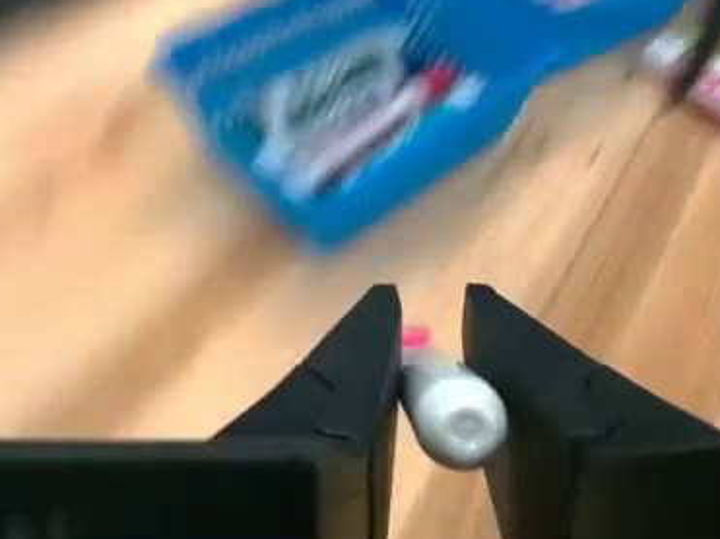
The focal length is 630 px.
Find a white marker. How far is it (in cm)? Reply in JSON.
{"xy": [453, 404], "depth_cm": 7.5}
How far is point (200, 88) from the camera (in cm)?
28.7
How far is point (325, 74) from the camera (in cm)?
32.0
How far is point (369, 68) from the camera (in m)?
0.326
